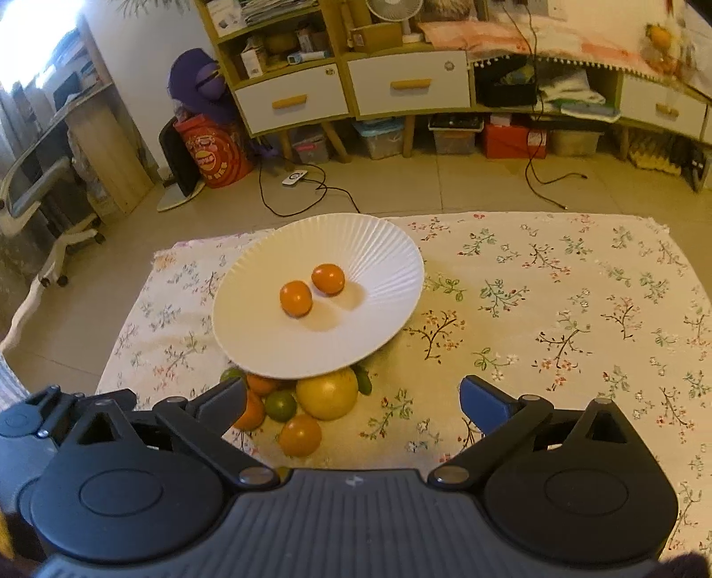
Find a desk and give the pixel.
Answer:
(84, 129)

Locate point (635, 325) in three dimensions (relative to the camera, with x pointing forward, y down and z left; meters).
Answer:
(0.238, 0.023, -0.279)

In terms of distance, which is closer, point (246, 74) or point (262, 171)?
point (246, 74)

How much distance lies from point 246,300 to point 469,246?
24.7 centimetres

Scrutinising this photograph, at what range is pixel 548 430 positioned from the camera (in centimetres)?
7.3

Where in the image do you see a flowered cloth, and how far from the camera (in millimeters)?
(556,289), 285 millimeters

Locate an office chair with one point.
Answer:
(40, 208)

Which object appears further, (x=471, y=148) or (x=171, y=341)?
(x=471, y=148)

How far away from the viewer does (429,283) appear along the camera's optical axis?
1.070 feet

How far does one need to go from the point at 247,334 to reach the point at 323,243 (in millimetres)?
133

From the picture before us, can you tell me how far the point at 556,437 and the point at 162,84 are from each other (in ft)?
5.64

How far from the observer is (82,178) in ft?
3.87

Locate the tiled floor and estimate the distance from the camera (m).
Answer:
(445,187), 0.940 m

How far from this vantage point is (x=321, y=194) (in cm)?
104.2

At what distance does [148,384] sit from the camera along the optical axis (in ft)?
1.06

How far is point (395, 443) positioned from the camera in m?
0.24

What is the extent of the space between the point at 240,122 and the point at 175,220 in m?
0.49

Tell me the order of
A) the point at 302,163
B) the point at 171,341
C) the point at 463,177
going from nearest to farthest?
1. the point at 171,341
2. the point at 463,177
3. the point at 302,163

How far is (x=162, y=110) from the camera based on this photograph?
120.2 centimetres

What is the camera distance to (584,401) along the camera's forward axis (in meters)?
0.21

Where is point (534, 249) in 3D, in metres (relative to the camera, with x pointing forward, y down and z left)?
(0.323, -0.059, -0.201)
